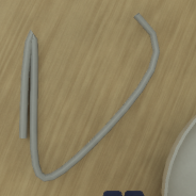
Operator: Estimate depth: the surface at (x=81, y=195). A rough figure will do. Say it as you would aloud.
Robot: Twenty-eight centimetres.
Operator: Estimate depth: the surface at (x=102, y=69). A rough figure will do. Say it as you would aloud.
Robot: Twenty-eight centimetres.
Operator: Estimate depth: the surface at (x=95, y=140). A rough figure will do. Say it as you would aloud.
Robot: Twenty-seven centimetres.
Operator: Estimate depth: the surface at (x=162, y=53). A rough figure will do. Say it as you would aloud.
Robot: Thirty centimetres.
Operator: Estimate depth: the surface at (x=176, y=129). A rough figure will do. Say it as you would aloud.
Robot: Thirty-one centimetres.
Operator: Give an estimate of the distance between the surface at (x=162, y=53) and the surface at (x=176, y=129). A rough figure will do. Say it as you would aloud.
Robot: Seven centimetres.
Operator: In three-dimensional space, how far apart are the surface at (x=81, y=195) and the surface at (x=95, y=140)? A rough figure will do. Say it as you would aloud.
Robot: Five centimetres.
